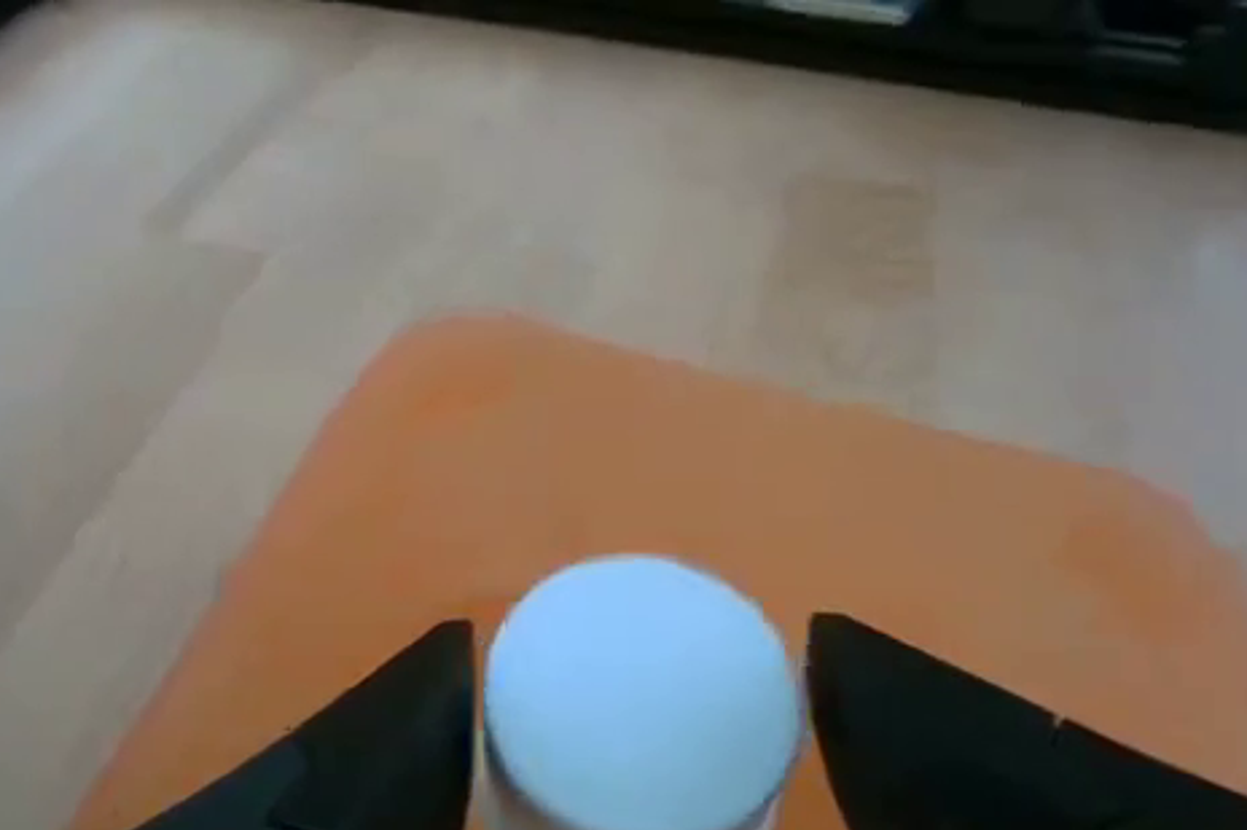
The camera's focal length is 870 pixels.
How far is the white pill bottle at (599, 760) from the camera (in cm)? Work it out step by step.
True size: about 3.3 cm
Endpoints: (479, 760), (794, 760)
Size in pixels = 794 - 479 = 315 px
Distance = focal length * true size / size in pixels = 870 * 3.3 / 315 = 9.1 cm
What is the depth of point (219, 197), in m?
0.271
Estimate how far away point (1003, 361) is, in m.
0.232
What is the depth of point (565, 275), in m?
0.251
